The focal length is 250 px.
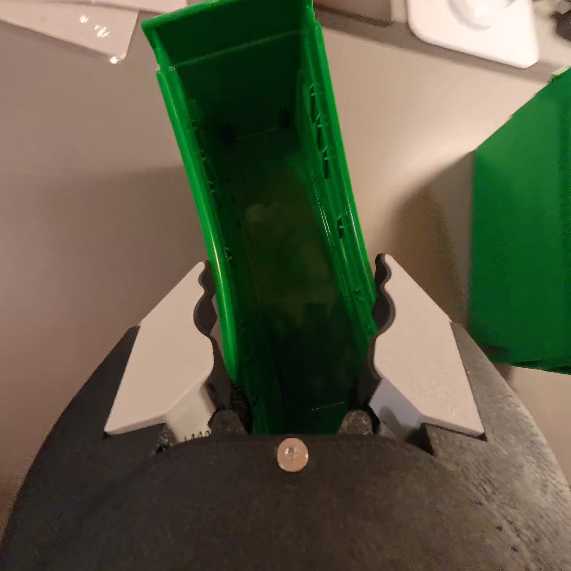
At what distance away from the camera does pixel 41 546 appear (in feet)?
0.144

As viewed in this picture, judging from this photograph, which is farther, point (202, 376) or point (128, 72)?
point (128, 72)

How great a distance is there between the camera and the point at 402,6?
35.3 centimetres

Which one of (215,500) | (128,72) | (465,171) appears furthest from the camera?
(465,171)

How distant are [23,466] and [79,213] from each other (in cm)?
21.3

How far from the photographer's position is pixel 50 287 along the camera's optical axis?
9.02 inches

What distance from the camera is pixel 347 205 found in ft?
0.459

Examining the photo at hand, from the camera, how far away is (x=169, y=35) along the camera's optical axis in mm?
155

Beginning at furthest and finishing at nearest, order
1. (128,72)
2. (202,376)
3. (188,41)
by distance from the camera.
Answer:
(128,72), (188,41), (202,376)

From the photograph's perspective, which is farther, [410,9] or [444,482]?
[410,9]

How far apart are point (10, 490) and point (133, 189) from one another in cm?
26.6

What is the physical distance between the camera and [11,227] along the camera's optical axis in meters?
0.230

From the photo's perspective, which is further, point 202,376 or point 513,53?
point 513,53

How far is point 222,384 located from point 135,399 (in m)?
0.022

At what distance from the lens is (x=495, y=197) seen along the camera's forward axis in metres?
0.289

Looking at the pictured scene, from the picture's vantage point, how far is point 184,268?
0.253m

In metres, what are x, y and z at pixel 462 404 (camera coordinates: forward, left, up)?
(0.062, -0.044, -0.029)

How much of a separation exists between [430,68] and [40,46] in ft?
1.506

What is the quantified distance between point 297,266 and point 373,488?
7.51 inches

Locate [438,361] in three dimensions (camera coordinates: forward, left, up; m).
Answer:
(0.073, -0.044, -0.022)

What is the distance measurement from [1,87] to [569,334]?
548mm

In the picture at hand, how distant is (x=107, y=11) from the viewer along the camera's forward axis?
27.0 centimetres

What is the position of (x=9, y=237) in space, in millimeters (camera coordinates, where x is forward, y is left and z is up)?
(228, 240, 42)
